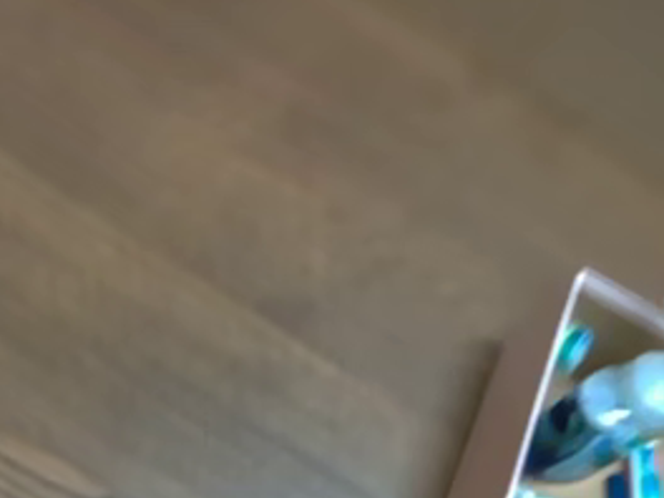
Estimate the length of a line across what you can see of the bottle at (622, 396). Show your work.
Real size ≈ 5.2 cm
Edges: (597, 370), (657, 434)
Size in pixels = √((657 - 597)² + (434 - 370)²) = 88 px
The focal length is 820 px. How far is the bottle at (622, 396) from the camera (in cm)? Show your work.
Distance = focal length × real size / size in pixels = 820 × 5.2 / 88 = 48.5 cm
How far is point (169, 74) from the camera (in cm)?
63.9
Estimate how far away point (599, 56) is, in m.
0.707
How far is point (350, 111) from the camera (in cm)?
68.7
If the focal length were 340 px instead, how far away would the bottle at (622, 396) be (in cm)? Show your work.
Distance = focal length × real size / size in pixels = 340 × 5.2 / 88 = 20.1 cm
